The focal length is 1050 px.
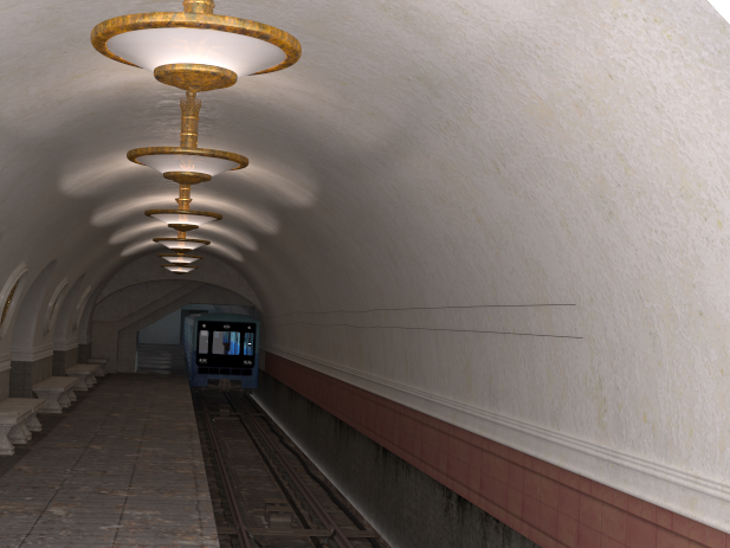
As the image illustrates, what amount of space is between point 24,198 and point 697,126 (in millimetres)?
8841

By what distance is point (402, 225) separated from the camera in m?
10.8

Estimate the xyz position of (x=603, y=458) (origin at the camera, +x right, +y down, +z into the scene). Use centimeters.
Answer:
(159, 123, 709)

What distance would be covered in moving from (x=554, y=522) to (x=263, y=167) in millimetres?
6646

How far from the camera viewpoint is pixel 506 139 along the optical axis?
22.7 feet

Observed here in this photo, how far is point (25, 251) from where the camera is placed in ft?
48.4

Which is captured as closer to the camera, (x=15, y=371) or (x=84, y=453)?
(x=84, y=453)

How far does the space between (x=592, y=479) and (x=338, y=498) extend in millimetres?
10809

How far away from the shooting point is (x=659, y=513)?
20.8ft

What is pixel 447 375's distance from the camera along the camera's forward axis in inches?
440

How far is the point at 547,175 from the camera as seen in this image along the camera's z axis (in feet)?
22.3

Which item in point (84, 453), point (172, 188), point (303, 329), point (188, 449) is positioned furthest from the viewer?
point (303, 329)

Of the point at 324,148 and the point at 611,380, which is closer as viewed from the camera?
the point at 611,380

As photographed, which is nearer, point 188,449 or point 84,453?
point 84,453

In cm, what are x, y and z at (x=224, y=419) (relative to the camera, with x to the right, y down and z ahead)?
(-427, 441, 3144)

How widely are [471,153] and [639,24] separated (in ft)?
9.74

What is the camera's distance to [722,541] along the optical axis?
5.63m

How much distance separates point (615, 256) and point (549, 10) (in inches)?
73.0

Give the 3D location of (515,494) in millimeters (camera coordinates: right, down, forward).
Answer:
(1266, 1861, 8908)

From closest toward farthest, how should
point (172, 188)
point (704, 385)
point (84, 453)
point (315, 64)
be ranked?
1. point (704, 385)
2. point (315, 64)
3. point (84, 453)
4. point (172, 188)

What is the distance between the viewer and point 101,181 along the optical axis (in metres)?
14.1

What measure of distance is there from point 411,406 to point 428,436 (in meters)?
0.85

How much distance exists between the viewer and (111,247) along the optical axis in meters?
24.0
